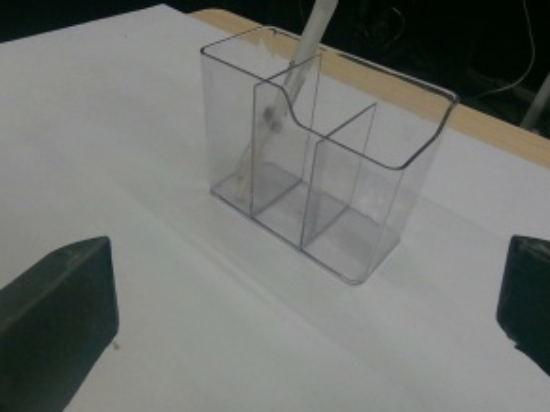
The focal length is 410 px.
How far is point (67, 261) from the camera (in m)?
0.07
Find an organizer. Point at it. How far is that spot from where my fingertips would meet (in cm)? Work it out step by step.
Where the fingertips would meet: at (299, 250), depth ≈ 11.2 cm
Organizer: at (320, 152), depth ≈ 20.0 cm
Ahead = object depth − fingertip depth = 20.0 − 11.2 = 8.8 cm
Right of the fingertips ≈ 1.7 cm
Down from the fingertips ≈ -4.3 cm
Total distance = √(ahead² + right² + down²) = √(8.8² + 1.7² + (-4.3)²) = 9.9 cm
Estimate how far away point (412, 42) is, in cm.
170.1
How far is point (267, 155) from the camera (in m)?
0.23
